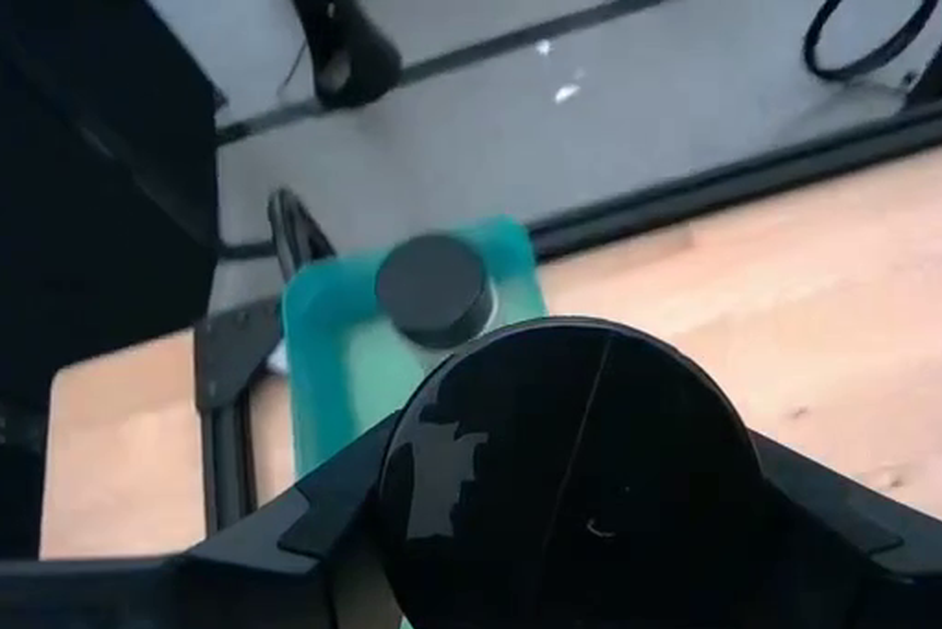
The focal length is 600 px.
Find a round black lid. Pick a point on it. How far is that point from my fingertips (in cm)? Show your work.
Where the fingertips would meet: pixel (543, 442), depth ≈ 11.0 cm
Round black lid: pixel (432, 275), depth ≈ 24.5 cm
Forward = object depth − fingertip depth = 24.5 − 11.0 = 13.5 cm
Right of the fingertips ≈ -3.3 cm
Down from the fingertips ≈ -4.4 cm
Distance = √(forward² + right² + down²) = √(13.5² + (-3.3)² + (-4.4)²) = 14.6 cm
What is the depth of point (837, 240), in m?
0.334
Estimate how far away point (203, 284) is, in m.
1.388
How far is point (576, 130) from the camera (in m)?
1.451
